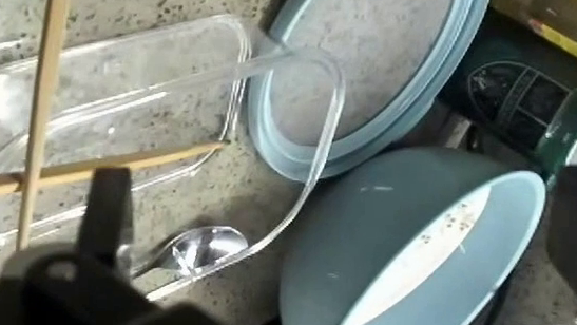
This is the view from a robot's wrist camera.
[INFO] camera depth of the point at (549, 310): 70.1 cm
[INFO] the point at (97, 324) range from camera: 10.0 cm
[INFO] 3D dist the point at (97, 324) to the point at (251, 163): 37.2 cm
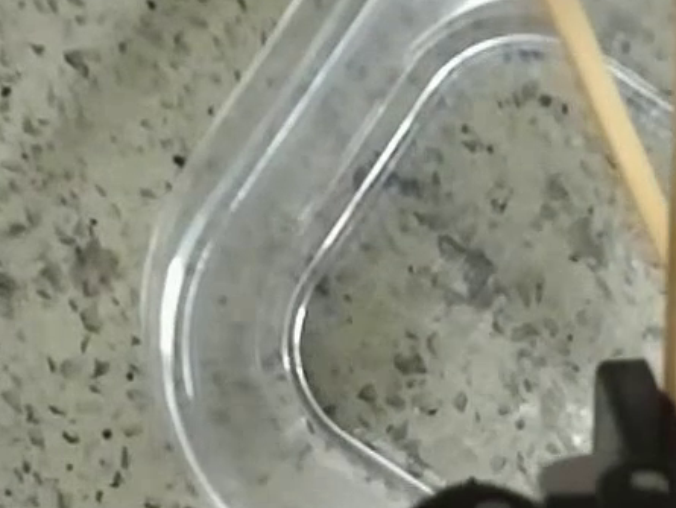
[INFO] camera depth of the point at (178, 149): 24.6 cm
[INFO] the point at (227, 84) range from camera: 24.7 cm
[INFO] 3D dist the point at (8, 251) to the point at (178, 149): 4.1 cm
